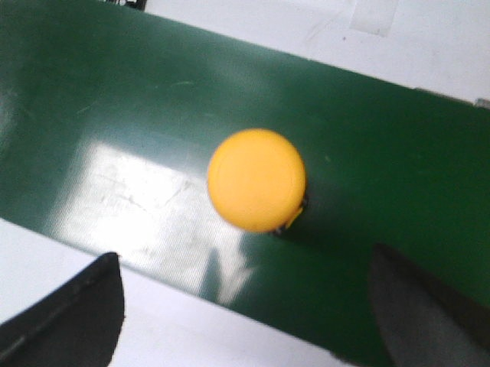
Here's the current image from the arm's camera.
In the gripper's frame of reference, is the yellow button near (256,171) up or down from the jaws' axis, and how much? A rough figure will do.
up: 1 in
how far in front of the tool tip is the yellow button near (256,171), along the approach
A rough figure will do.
~1 in
